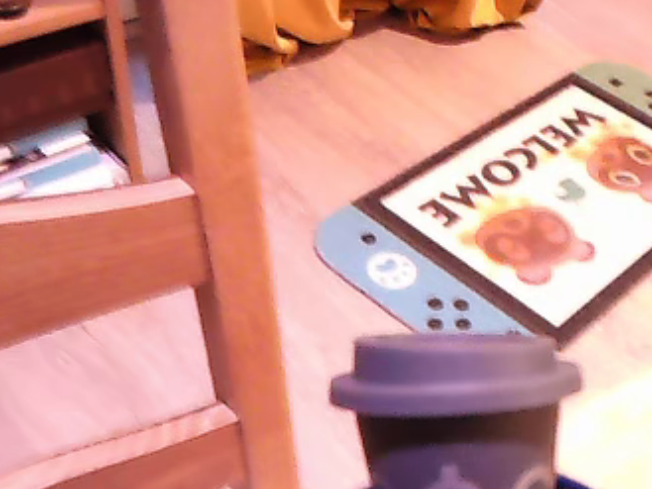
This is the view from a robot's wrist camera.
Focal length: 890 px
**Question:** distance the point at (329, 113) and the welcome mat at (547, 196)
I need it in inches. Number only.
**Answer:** 16.4

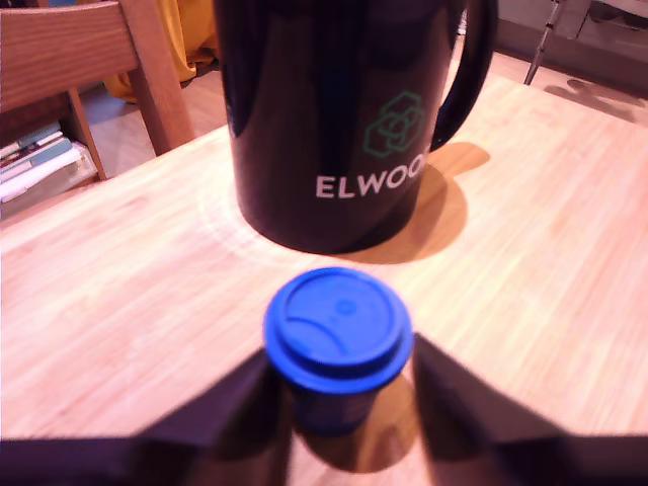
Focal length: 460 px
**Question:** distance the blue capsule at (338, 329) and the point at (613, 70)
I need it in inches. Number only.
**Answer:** 84.3

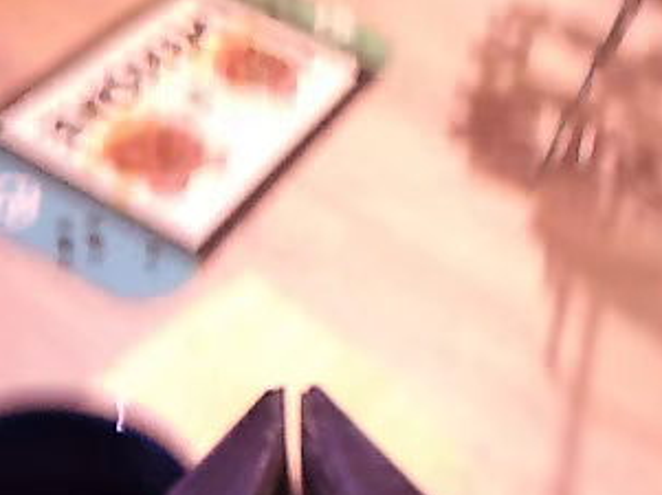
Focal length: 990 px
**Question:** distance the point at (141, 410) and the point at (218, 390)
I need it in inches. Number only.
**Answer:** 1.2

